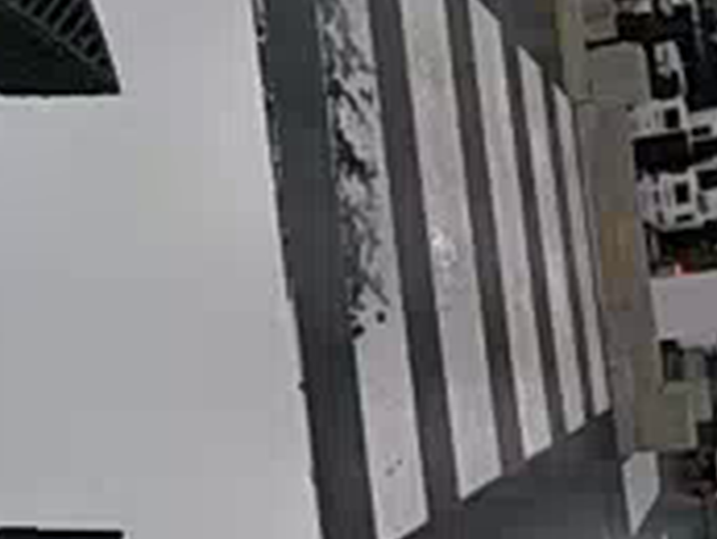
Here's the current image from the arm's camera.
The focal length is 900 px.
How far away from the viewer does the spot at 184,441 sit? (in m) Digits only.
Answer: 0.59
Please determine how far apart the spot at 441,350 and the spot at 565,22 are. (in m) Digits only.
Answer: 4.08
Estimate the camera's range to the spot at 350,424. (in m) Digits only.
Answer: 2.53
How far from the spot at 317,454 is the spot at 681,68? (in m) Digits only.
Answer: 7.83
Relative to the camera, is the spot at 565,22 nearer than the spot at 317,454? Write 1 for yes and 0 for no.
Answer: 0
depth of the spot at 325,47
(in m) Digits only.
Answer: 2.74
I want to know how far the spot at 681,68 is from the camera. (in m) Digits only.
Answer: 8.93
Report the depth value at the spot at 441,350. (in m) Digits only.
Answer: 3.28
